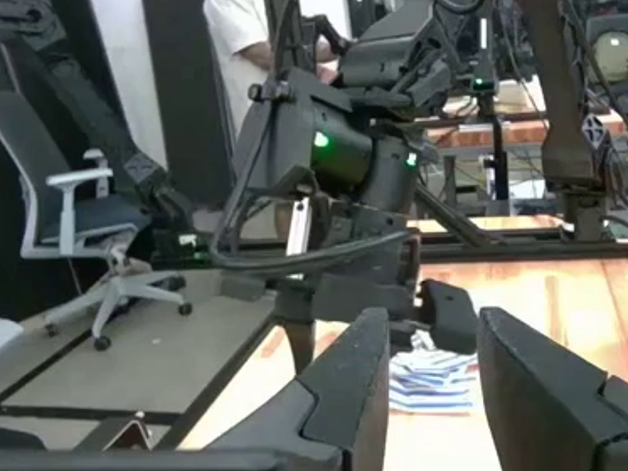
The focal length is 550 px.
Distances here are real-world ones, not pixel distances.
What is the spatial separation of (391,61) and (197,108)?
3.57m

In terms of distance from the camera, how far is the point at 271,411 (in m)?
0.07

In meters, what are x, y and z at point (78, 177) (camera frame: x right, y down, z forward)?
(-0.999, -0.249, 2.531)

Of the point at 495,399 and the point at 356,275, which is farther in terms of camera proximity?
the point at 356,275

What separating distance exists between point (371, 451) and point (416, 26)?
357 mm

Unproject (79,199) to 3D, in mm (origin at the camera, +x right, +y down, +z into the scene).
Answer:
(-1070, -166, 2729)

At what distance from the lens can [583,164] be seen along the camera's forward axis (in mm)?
610

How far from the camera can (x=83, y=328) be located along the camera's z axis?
9.740 feet

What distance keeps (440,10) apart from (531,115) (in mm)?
1382

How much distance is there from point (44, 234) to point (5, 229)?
0.40 metres

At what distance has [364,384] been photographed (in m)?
0.07

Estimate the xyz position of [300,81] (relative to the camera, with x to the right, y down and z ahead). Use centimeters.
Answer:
(-0.7, -9.2, 33.5)

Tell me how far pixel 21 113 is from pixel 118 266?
0.82 metres

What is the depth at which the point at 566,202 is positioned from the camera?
66.7cm

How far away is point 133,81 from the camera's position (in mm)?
3811

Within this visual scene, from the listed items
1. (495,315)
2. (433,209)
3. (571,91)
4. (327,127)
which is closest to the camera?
(495,315)

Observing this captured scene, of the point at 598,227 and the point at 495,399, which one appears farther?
the point at 598,227

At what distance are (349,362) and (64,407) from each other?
2.48 meters

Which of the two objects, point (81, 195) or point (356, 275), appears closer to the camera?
point (356, 275)

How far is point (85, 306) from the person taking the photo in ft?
9.93

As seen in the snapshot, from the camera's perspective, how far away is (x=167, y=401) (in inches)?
85.40

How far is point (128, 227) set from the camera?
98.18 inches

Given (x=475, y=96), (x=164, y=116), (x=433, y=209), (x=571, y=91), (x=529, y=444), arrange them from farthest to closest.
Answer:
(x=164, y=116) → (x=475, y=96) → (x=433, y=209) → (x=571, y=91) → (x=529, y=444)
